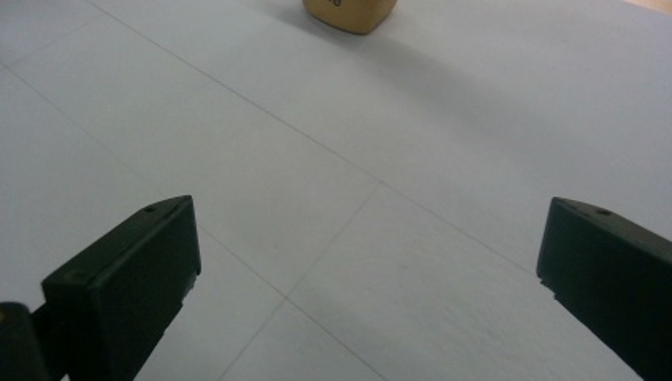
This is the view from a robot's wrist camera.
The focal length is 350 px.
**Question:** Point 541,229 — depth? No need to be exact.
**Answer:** Roughly 20 centimetres from the viewpoint.

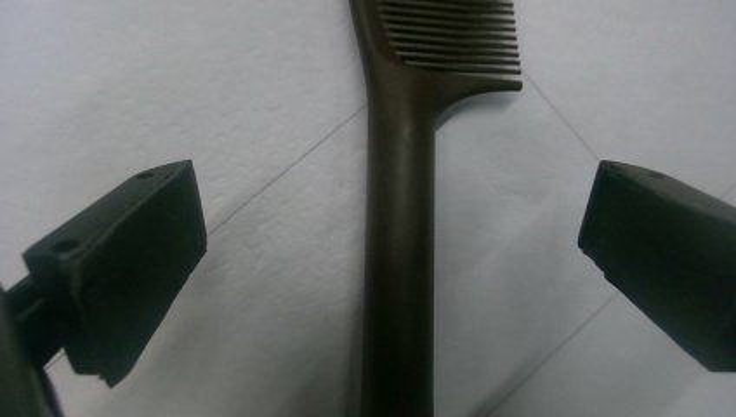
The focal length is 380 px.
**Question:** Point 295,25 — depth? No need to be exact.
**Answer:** Roughly 11 centimetres from the viewpoint.

